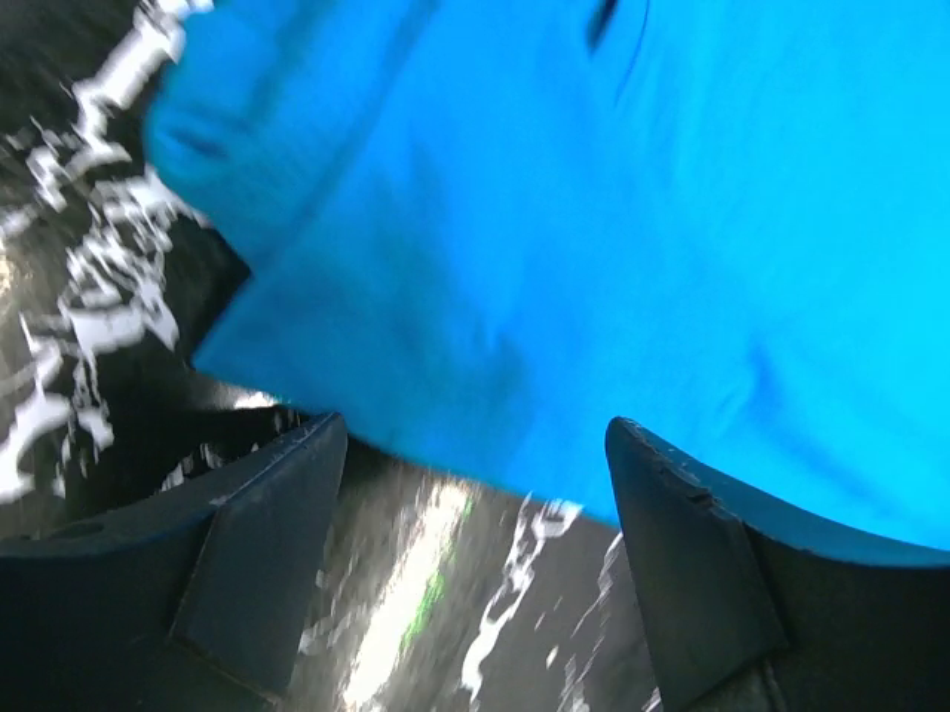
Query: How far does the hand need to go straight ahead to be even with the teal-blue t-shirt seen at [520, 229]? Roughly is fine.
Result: 6 cm.
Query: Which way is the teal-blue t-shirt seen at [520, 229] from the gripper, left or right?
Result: Right.
